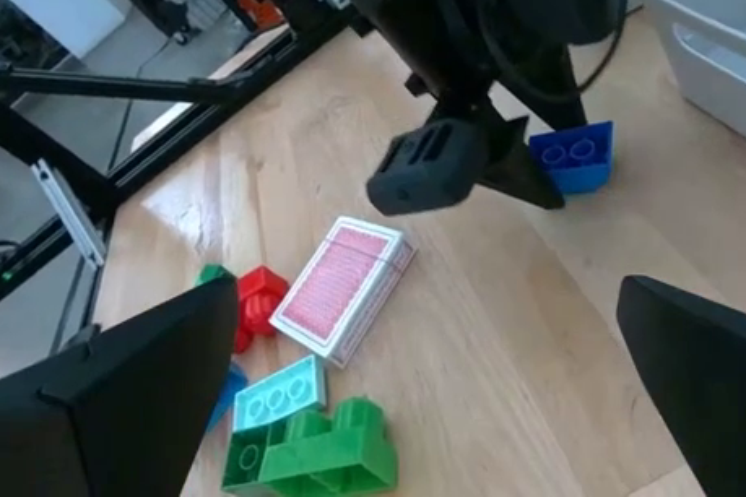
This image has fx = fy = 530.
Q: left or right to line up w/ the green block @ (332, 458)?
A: left
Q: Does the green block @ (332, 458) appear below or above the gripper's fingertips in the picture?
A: below
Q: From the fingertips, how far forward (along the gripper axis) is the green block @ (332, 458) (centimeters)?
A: 9.4
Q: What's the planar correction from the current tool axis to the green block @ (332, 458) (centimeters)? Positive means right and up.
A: (-3.1, -14.2)
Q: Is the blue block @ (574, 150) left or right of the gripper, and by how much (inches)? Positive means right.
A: 3.9
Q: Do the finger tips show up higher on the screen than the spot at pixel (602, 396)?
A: yes
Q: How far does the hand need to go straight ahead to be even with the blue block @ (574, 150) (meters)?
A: 0.188
